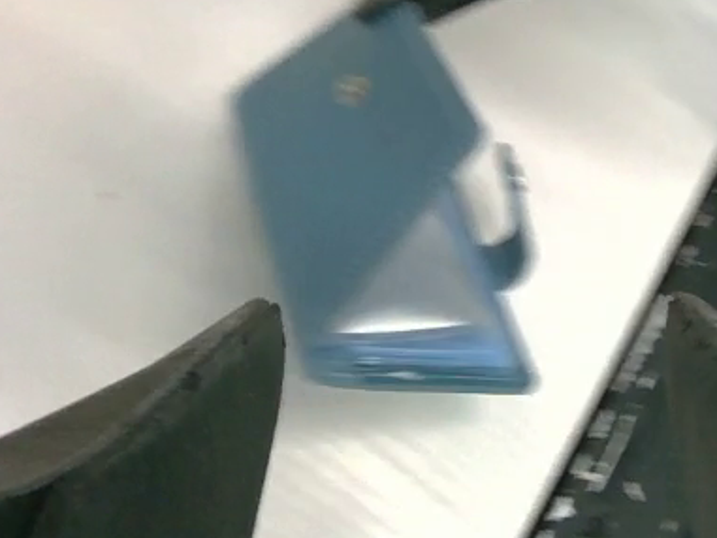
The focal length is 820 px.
Where along the depth axis is point [358, 491], counting from the camera? [cm]
Answer:
25.5 centimetres
distance camera point [234, 315]
[cm]
Answer:
13.6 centimetres
What's the depth to point [563, 194]? [cm]
Answer:
31.2 centimetres
